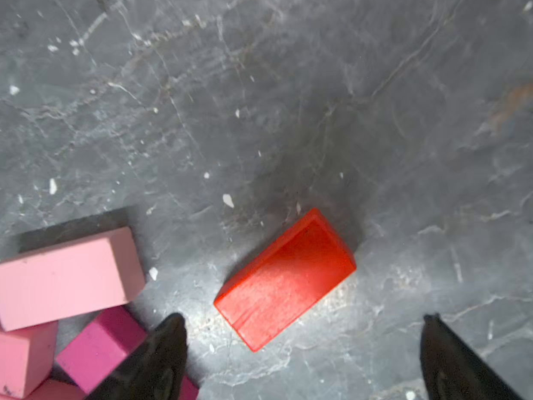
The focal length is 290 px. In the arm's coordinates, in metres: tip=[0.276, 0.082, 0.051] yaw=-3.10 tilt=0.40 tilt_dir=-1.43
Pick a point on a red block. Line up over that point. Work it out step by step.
Red block: at (306, 262)
Going straight down, the gripper lands at: (311, 288)
Gap right in the image ~ -0.003 m
Gap up in the image ~ 0.011 m
Image right, in the arm's axes = (cos(yaw), sin(yaw)) = (cos(-3.10), sin(-3.10)) = (-0.999, -0.042)
Image up, in the arm's axes = (-sin(yaw), cos(yaw)) = (0.042, -0.999)
Move = gap right * image right + gap up * image up = -0.003 * (-0.999, -0.042) + 0.011 * (0.042, -0.999) = (0.003, -0.011) m
New position = tip + move = (0.276, 0.082) + (0.003, -0.011) = (0.279, 0.071) m
Distance to move = sqrt(0.003**2 + (-0.011)**2) = 0.011 m
Lined up before the move (within 0.02 m)? 0.011 < 0.02, so yes
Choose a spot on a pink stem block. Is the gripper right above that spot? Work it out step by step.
Pink stem block: at (106, 342)
Going straight down, the gripper lands at: (311, 288)
Gap right in the image ~ -0.092 m
Gap up in the image ~ -0.027 m
Image right, in the arm's axes = (cos(yaw), sin(yaw)) = (cos(-3.10), sin(-3.10)) = (-0.999, -0.042)
Image up, in the arm's axes = (-sin(yaw), cos(yaw)) = (0.042, -0.999)
Move = gap right * image right + gap up * image up = -0.092 * (-0.999, -0.042) + (-0.027) * (0.042, -0.999) = (0.091, 0.031) m
New position = tip + move = (0.276, 0.082) + (0.091, 0.031) = (0.367, 0.113) m
Distance to move = sqrt(0.091**2 + 0.031**2) = 0.096 m
Lined up (within 0.02 m)? 0.096 >= 0.02, so no
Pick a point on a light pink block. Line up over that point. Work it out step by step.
Light pink block: at (83, 276)
Going straight down, the gripper lands at: (311, 288)
Gap right in the image ~ -0.101 m
Gap up in the image ~ 0.001 m
Image right, in the arm's axes = (cos(yaw), sin(yaw)) = (cos(-3.10), sin(-3.10)) = (-0.999, -0.042)
Image up, in the arm's axes = (-sin(yaw), cos(yaw)) = (0.042, -0.999)
Move = gap right * image right + gap up * image up = -0.101 * (-0.999, -0.042) + 0.001 * (0.042, -0.999) = (0.101, 0.003) m
New position = tip + move = (0.276, 0.082) + (0.101, 0.003) = (0.377, 0.085) m
Distance to move = sqrt(0.101**2 + 0.003**2) = 0.101 m
Lined up before the move (within 0.02 m)? 0.101 >= 0.02, so no
